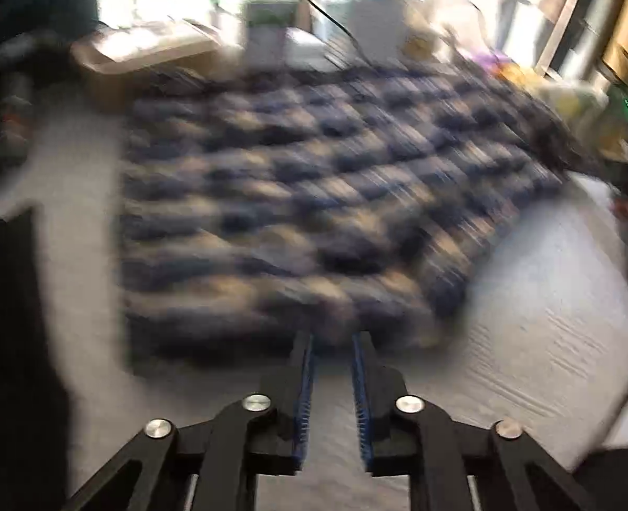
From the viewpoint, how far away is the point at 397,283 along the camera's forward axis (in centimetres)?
17.9

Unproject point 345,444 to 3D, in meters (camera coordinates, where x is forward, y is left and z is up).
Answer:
(0.135, -0.014, -0.090)

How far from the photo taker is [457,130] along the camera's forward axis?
0.296 meters

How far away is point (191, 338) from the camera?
134 millimetres

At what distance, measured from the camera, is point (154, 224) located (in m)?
0.188

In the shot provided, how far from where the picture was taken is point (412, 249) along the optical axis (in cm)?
19.1

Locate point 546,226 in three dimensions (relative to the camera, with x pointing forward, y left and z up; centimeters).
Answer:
(26.1, -23.0, 3.0)

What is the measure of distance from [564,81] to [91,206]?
62.7cm

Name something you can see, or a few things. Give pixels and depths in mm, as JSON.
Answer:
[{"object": "cardboard box", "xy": [135, 59], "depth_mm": 242}, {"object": "white table cover", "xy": [546, 306], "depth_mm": 202}]

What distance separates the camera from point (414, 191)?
0.700 feet

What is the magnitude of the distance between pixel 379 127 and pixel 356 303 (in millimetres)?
188

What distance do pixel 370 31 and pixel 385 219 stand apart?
0.336 m

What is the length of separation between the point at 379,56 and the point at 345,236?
35.9cm

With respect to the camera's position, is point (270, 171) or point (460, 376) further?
point (270, 171)

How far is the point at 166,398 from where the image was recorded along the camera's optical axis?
13.4 cm

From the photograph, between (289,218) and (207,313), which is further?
(289,218)

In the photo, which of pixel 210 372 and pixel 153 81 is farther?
pixel 153 81

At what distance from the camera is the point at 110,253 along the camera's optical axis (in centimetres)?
17.6
